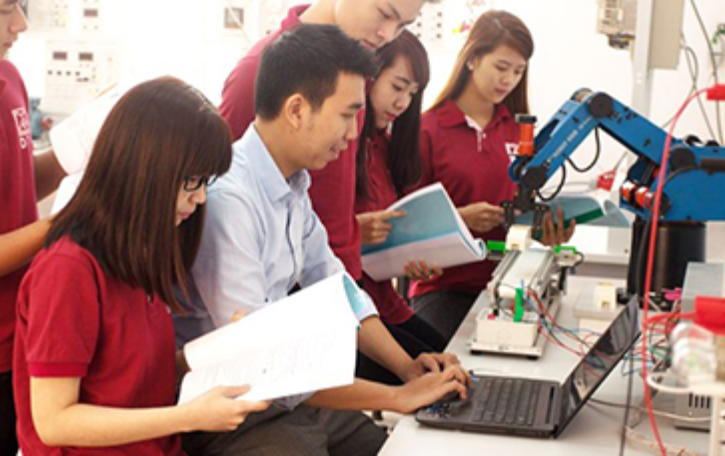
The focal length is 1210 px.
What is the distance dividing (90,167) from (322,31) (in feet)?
1.81

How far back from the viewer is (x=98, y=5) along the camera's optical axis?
6072mm

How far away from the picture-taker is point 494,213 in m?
3.17

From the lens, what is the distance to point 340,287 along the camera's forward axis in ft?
5.79

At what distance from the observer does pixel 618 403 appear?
208 cm

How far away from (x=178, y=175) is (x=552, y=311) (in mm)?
1225

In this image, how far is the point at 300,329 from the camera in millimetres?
1712

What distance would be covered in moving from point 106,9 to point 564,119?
4.00 metres

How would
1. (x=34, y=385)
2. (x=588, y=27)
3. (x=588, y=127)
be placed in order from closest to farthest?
1. (x=34, y=385)
2. (x=588, y=127)
3. (x=588, y=27)

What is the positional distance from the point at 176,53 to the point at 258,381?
15.7 ft

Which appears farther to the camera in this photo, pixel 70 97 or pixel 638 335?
pixel 70 97

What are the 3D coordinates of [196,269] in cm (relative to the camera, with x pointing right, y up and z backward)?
(-28, -7, -203)

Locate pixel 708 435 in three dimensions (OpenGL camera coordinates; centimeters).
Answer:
(54, -32, -190)

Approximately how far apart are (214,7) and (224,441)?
4.38m

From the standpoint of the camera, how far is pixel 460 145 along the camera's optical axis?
3297 millimetres

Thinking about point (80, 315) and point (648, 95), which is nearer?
point (80, 315)

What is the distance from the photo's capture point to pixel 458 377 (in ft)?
6.80

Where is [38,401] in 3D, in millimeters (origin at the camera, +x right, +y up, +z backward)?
(-463, -247, -1713)

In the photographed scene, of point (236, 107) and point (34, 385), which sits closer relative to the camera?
point (34, 385)

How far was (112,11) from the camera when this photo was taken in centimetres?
612

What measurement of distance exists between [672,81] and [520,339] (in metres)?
3.65

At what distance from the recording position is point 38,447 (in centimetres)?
179

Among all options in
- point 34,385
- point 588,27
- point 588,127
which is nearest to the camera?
point 34,385
